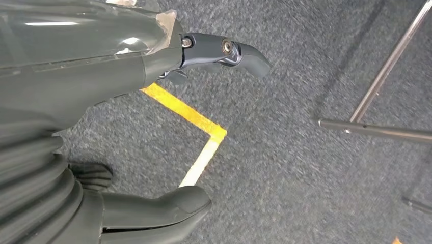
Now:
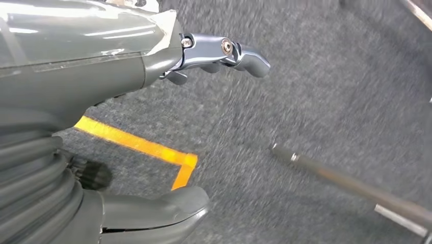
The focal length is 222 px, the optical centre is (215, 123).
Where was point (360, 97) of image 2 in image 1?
[354, 29]
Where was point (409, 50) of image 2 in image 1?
out of view
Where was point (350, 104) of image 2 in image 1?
[345, 39]
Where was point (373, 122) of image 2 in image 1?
[375, 52]
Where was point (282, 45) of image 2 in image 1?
out of view
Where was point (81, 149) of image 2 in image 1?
[82, 152]
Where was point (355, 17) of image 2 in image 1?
out of view
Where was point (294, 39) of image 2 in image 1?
out of view
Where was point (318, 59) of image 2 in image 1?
out of view
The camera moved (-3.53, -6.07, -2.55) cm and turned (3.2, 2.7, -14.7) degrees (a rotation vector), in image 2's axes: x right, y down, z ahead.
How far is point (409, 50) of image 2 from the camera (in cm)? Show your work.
Match in image 1: out of view, so can't triangulate
Estimated depth ≈ 87.1 cm
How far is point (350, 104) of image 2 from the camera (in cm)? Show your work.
Match in image 1: (345, 39)
Lens distortion: small
Without the rotation = (345, 39) rotated by (-3.2, -2.7, 14.7) degrees = (344, 87)
Parallax in y = 87 - 104 = -17 px
Pixels from centre = 87 - 123 = -36 px
Depth = (focal length × move down - pixels from centre × move ahead) / parallax = (222 × (-6.07) - (-36) × (-2.55)) / (-17) = (-1347.54 - 91.8) / (-17) = -1439.34 / (-17) = 84.7 cm
